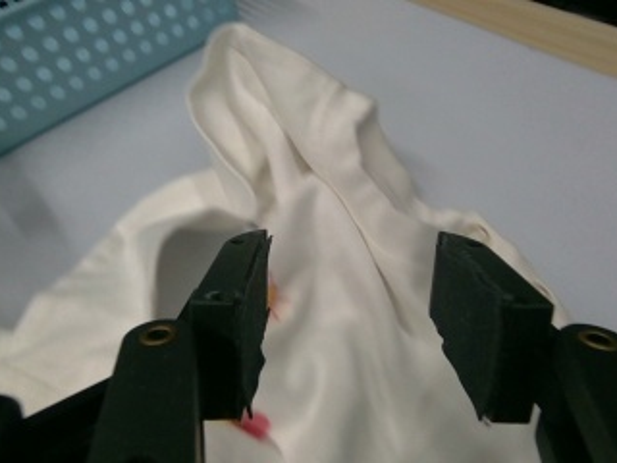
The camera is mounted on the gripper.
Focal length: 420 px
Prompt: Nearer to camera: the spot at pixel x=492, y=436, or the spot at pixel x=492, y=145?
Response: spot at pixel x=492, y=436

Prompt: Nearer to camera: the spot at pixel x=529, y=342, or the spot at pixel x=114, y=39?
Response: spot at pixel x=529, y=342

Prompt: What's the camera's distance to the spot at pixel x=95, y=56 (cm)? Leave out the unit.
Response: 30.8

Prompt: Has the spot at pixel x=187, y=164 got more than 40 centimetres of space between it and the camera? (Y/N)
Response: N

